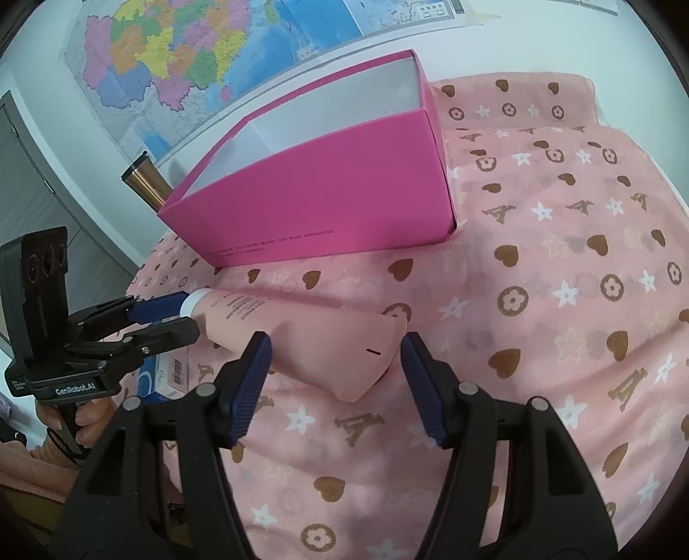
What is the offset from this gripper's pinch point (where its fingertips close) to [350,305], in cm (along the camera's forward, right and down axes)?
(5.7, 0.9, -1.3)

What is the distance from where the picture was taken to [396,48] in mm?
261

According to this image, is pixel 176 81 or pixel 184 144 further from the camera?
pixel 184 144

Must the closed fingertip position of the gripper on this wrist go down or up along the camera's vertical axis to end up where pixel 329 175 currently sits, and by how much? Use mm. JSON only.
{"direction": "up", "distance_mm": 96}

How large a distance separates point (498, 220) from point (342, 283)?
0.423 ft

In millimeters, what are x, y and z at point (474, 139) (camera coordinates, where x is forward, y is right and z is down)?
(247, 159, -153)

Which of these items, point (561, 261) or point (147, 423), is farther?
point (561, 261)

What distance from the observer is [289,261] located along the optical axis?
249mm

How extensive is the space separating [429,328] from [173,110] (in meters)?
0.61

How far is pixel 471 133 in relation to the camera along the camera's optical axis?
0.26m

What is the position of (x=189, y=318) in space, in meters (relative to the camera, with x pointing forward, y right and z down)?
(0.170, -0.106, 0.033)

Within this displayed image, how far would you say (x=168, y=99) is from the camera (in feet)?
1.26

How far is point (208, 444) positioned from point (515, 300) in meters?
0.16

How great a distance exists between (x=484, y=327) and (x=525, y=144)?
0.21m

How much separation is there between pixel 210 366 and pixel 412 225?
20.3cm

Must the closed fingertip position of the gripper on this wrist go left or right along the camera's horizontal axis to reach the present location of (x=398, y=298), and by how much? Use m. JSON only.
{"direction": "right", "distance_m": 0.040}

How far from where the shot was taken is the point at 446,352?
0.440 ft

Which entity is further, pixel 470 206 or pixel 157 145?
pixel 157 145

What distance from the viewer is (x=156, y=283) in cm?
37.3

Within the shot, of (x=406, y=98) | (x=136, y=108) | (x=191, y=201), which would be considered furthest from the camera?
(x=136, y=108)

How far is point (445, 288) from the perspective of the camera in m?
0.16

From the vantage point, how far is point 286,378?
6.72 inches

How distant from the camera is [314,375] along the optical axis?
118 millimetres

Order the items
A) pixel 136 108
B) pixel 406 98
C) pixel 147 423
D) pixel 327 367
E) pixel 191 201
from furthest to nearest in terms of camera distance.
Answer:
pixel 136 108 → pixel 406 98 → pixel 191 201 → pixel 327 367 → pixel 147 423

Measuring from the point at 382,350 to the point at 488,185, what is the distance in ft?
0.57

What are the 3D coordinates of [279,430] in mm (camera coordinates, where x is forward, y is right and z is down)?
(145, -36, 101)

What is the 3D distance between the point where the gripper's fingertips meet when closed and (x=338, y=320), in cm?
1.3
